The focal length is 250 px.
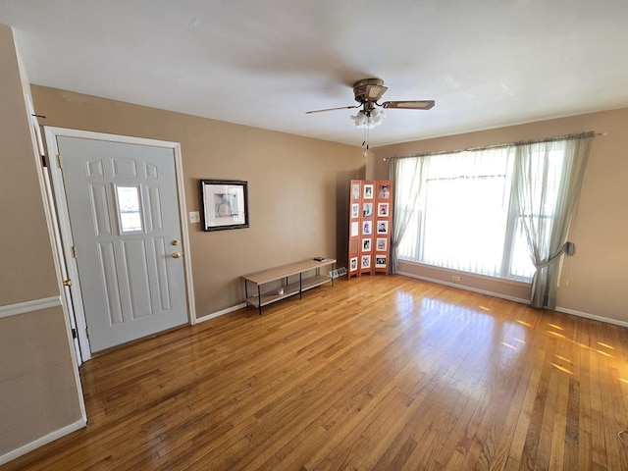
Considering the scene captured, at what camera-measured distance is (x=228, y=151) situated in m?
3.14

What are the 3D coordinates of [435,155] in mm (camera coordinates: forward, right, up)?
(4160, 2025, 1337)

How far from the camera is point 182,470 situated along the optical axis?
4.62ft

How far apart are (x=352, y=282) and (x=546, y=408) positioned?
2.92 metres

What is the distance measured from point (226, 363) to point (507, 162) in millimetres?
4339

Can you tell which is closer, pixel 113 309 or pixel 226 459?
pixel 226 459

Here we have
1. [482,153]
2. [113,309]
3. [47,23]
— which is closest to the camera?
[47,23]

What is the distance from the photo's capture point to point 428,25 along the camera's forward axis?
4.62ft

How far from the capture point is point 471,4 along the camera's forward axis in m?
1.26

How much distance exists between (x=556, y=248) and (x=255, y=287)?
4.04 meters

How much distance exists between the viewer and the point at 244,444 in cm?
156

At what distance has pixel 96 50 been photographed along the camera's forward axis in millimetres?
1608

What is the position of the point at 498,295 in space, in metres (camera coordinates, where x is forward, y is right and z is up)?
(3.78, 2.81, -0.92)

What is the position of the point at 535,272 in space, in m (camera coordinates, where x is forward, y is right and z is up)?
(3.38, 3.01, -0.50)

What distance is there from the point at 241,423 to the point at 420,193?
4.14 metres

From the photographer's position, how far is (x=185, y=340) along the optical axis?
2.71 metres

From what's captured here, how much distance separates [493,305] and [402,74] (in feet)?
10.8

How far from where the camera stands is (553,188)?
10.4 ft

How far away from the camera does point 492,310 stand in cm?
336

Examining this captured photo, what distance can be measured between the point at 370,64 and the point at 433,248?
11.2ft

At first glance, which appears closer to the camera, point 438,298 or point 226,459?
point 226,459

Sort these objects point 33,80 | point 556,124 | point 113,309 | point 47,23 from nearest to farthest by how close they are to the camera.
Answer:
point 47,23, point 33,80, point 113,309, point 556,124

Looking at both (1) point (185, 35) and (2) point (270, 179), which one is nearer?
(1) point (185, 35)
